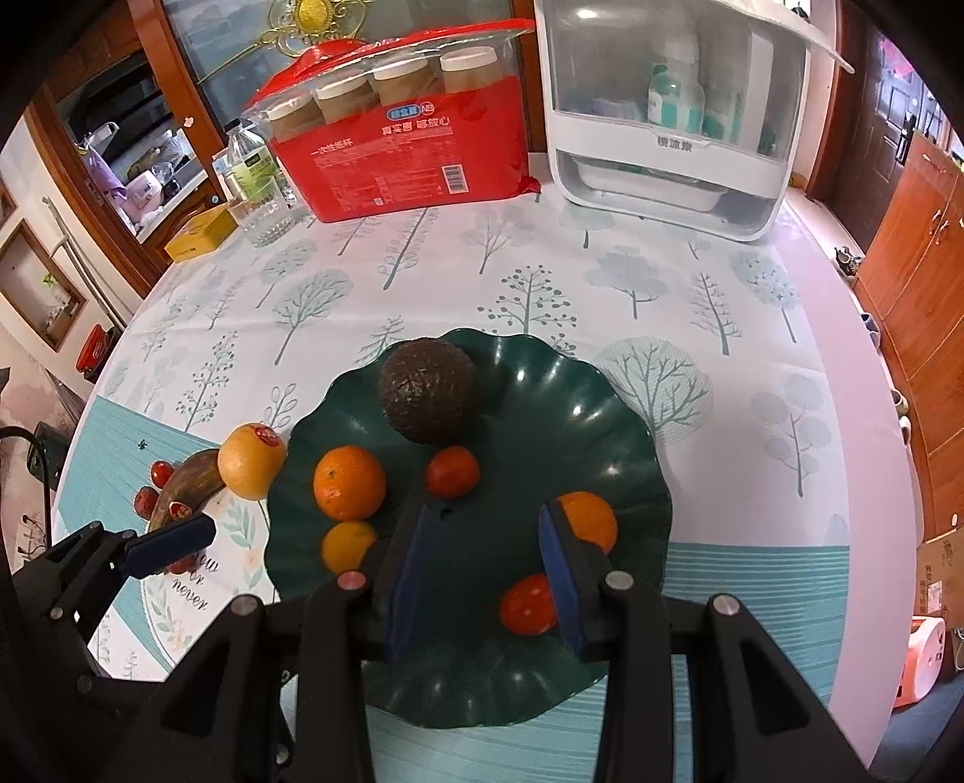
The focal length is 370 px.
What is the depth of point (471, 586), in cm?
18.8
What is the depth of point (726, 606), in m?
0.063
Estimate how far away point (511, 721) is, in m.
0.131
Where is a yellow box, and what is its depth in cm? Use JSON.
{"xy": [202, 235], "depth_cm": 45.2}
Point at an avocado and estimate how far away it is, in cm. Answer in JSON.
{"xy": [429, 379], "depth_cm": 19.6}
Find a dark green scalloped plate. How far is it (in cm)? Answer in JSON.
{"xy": [553, 430], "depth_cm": 22.1}
